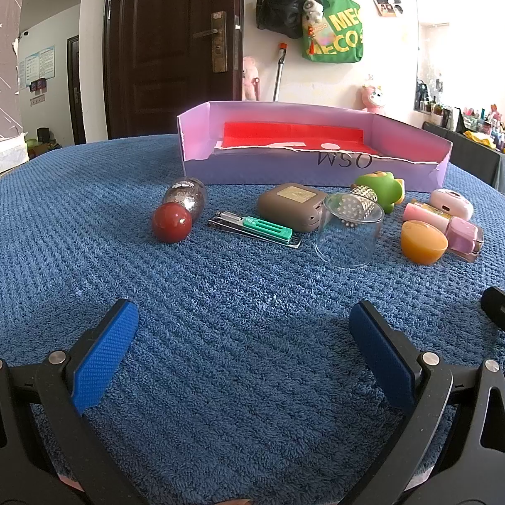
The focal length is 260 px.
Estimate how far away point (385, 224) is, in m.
0.187
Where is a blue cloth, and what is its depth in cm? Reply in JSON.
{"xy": [243, 387], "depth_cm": 8.3}
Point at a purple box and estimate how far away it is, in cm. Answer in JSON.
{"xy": [416, 155], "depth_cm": 30.0}
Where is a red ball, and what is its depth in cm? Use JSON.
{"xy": [172, 221], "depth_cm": 15.4}
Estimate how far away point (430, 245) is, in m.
0.135
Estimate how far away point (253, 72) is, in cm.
111.3
